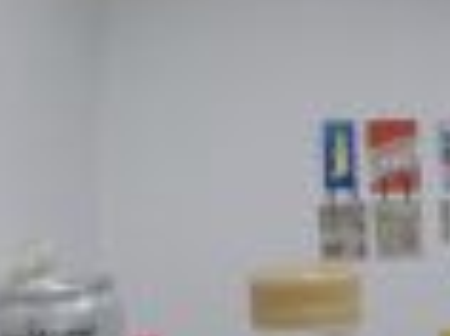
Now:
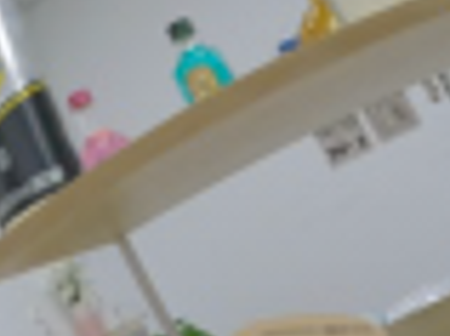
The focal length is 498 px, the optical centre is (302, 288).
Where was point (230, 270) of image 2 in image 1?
[187, 314]
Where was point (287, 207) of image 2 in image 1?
hidden
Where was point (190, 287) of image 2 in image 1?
[142, 312]
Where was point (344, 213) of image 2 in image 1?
hidden
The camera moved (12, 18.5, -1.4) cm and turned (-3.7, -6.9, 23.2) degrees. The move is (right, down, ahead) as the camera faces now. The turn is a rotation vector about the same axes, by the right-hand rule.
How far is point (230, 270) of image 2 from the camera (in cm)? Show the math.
Same point in image 1: (187, 314)
Lens distortion: small
Corrected for the turn = (187, 314) rotated by (3.7, 6.9, -23.2) degrees = (260, 313)
Disparity in y = 313 − 270 = 43 px
Pixels from centre = 313 − 288 = 25 px
Depth = (focal length × move down − pixels from centre × move ahead) ÷ disparity = (498 × 18.5 − 25 × (-1.4)) ÷ 43 = (9213 − (-35)) ÷ 43 = 9248 ÷ 43 = 215.1 cm
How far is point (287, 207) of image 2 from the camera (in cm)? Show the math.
Same point in image 1: hidden, so can't triangulate
Estimated depth ≈ 203.4 cm
